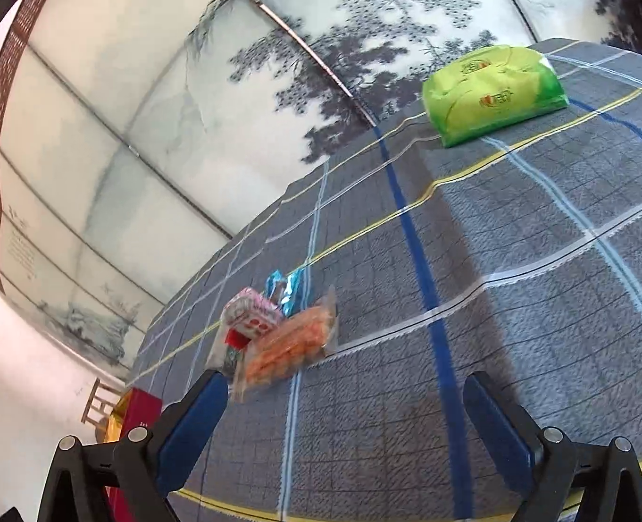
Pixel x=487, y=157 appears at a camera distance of 197 millimetres.
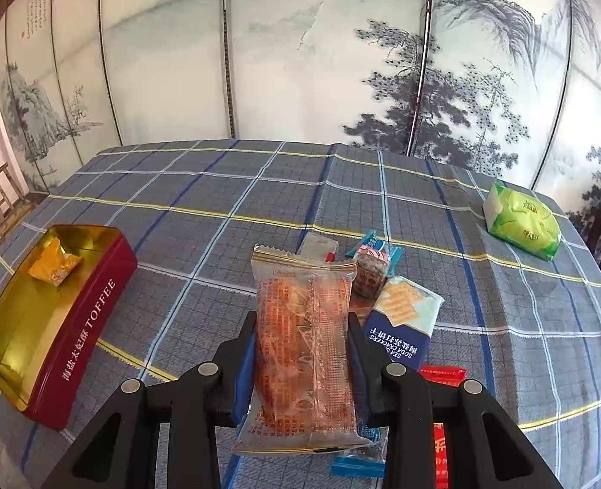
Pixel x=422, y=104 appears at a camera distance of 547 millimetres.
